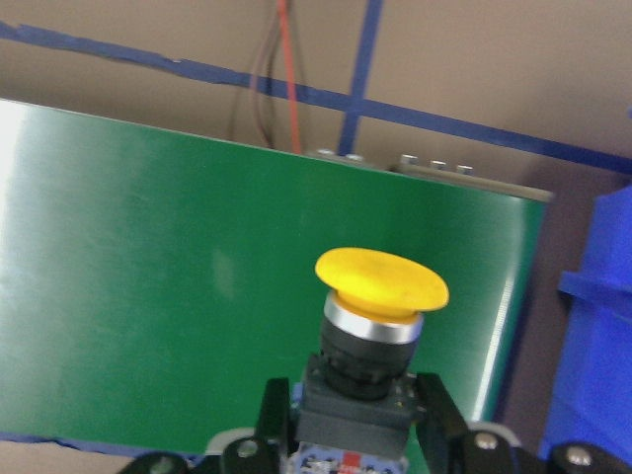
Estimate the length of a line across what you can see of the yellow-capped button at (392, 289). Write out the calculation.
Actual size ≈ 4.0 cm
Edges: (316, 264), (442, 306)
Size in the image = √((442 - 316)² + (306 - 264)²) = 133 px
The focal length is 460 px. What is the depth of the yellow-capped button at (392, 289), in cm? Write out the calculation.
Depth = focal length · actual size / size in the image = 460 · 4.0 / 133 = 13.8 cm
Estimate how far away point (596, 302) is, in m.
0.267
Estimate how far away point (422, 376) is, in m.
0.145
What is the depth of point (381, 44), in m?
0.276
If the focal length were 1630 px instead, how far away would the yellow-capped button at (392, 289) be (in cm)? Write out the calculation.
Depth = focal length · actual size / size in the image = 1630 · 4.0 / 133 = 49.0 cm
